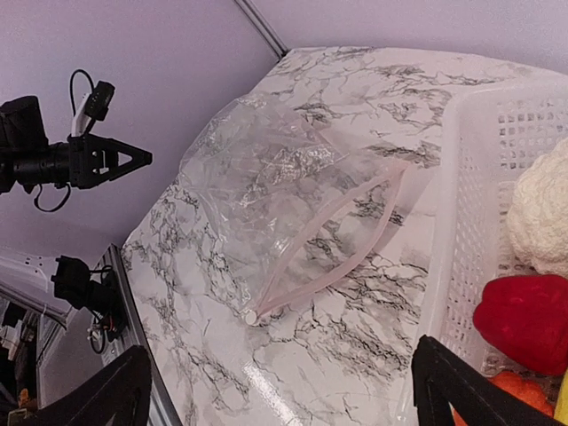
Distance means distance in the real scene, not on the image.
Length of the straight line joining the spot at (510, 190) and the spot at (59, 327)?
=> As the crow flies, the spot at (510, 190) to the spot at (59, 327) is 1105 mm.
Length of the straight line joining the spot at (388, 134) and the spot at (511, 281)?
=> As the crow flies, the spot at (388, 134) to the spot at (511, 281) is 275 mm.
Length of the straight line joining the spot at (193, 236) and the spot at (284, 146)?
=> As the crow flies, the spot at (193, 236) to the spot at (284, 146) is 229 mm.
